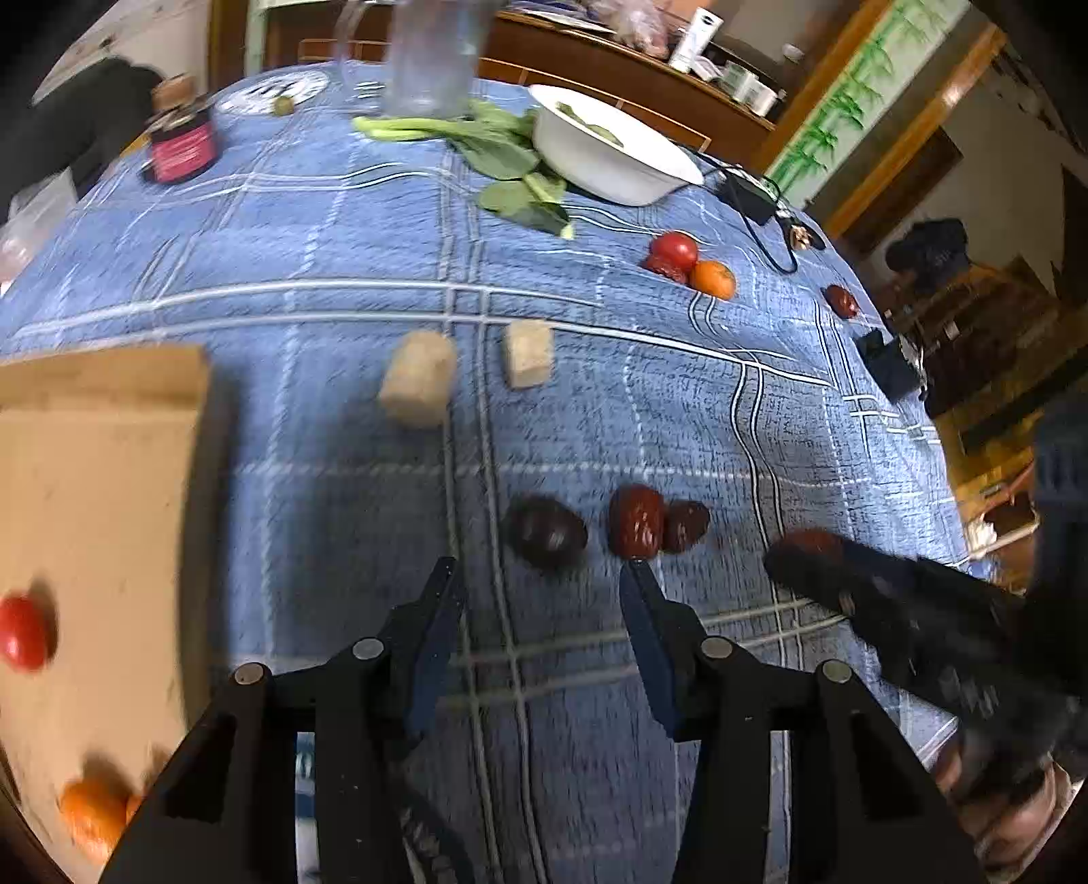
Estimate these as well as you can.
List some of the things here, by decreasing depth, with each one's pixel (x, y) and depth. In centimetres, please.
- black power adapter: [752, 200]; 36.3 cm
- dark brown date: [842, 302]; 34.6 cm
- orange fruit: [715, 279]; 24.4 cm
- red tomato: [678, 249]; 24.4 cm
- green leafy vegetable: [496, 142]; 23.9 cm
- white bowl: [648, 166]; 21.5 cm
- dark brown date: [686, 521]; 16.3 cm
- beige cube: [528, 348]; 15.9 cm
- dark brown date: [637, 513]; 15.4 cm
- dark brown date: [546, 534]; 14.0 cm
- beige cube: [415, 391]; 14.0 cm

